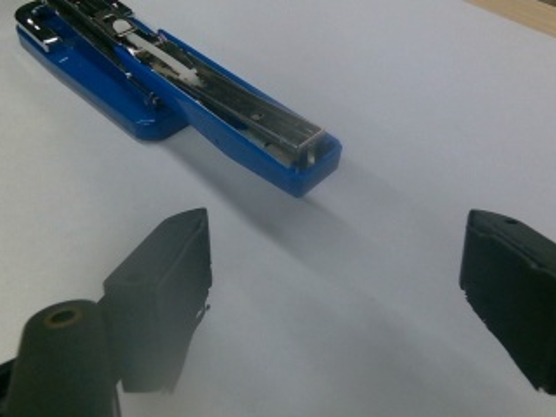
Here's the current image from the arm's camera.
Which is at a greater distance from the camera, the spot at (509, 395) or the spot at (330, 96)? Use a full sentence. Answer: Measured from the camera, the farther of the spot at (509, 395) and the spot at (330, 96) is the spot at (330, 96).
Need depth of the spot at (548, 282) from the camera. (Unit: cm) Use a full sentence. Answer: From the viewpoint of this photo, the spot at (548, 282) is 6.6 centimeters away.
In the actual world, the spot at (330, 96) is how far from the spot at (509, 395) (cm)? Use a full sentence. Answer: The real-world distance between the spot at (330, 96) and the spot at (509, 395) is approximately 15.6 centimeters.
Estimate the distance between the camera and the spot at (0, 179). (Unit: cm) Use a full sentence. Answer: In this image, the depth of the spot at (0, 179) is roughly 16.8 centimeters.
